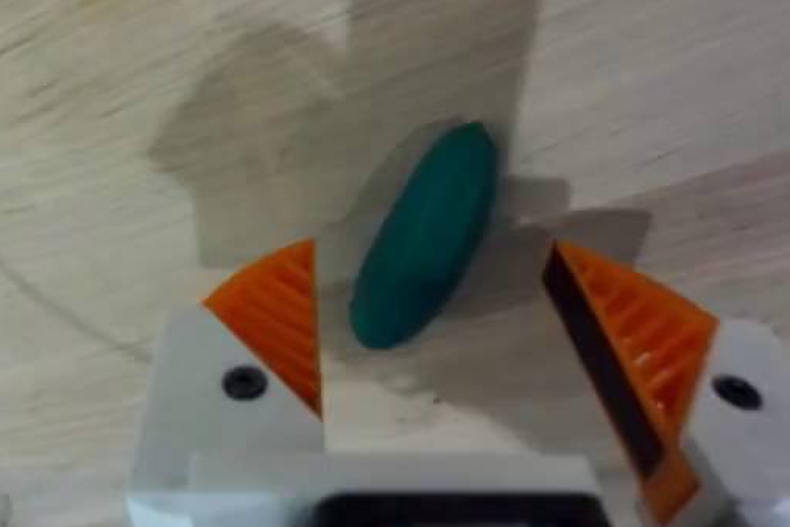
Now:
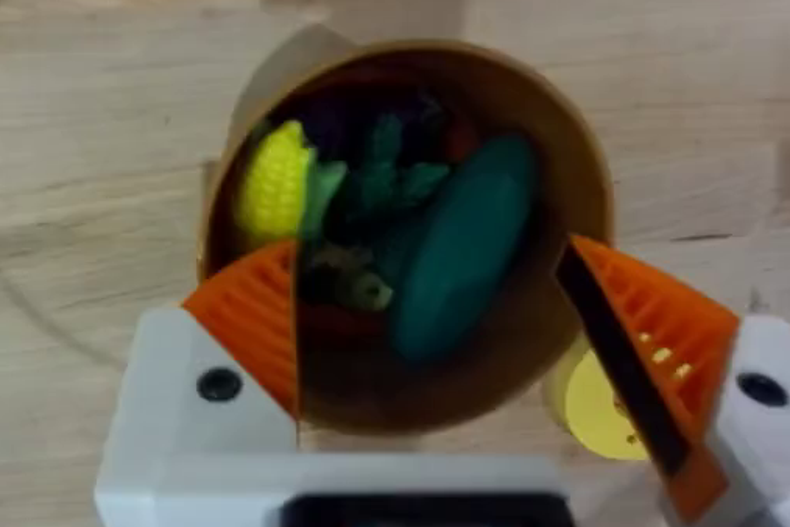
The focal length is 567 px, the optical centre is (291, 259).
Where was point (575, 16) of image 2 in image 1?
out of view
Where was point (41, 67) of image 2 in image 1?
out of view
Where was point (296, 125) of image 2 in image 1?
moved
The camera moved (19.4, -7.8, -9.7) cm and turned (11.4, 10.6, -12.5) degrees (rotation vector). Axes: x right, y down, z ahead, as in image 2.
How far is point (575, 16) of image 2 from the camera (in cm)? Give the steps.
Match in image 1: out of view, so can't triangulate
Depth by eye: about 26.4 cm
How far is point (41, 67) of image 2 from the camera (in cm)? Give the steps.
Match in image 1: out of view, so can't triangulate
Depth by eye: about 26.5 cm
